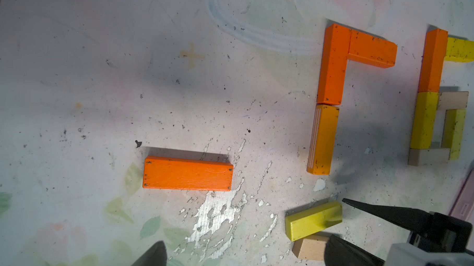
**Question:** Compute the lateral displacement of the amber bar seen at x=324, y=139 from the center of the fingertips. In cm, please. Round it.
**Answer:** 10 centimeters right

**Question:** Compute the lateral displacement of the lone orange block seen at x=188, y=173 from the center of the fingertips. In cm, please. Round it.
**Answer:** 6 centimeters left

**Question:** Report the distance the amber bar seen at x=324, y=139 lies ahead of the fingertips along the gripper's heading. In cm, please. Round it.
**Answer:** 15 centimeters

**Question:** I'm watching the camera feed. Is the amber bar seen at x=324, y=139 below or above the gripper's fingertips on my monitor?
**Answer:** above

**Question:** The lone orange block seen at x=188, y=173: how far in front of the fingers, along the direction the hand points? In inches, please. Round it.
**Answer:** 3 inches

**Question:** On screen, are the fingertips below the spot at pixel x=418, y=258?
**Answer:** no

